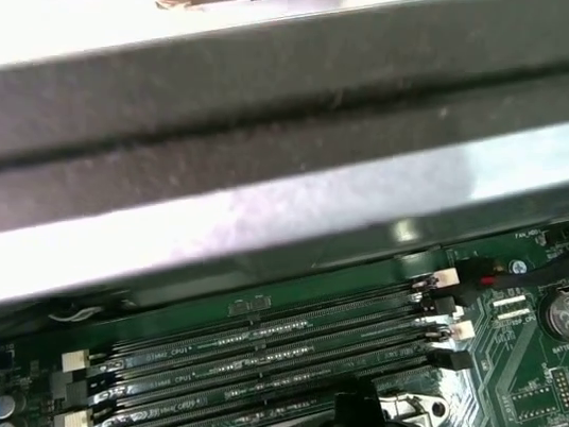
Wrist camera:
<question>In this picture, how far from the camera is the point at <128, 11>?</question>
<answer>0.230 meters</answer>
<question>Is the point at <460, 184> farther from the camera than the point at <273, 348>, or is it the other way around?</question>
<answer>the point at <273, 348></answer>
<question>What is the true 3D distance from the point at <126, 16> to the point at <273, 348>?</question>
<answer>0.191 meters</answer>
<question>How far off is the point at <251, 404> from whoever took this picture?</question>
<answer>0.167 meters</answer>
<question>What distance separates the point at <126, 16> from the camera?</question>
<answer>0.229 meters</answer>
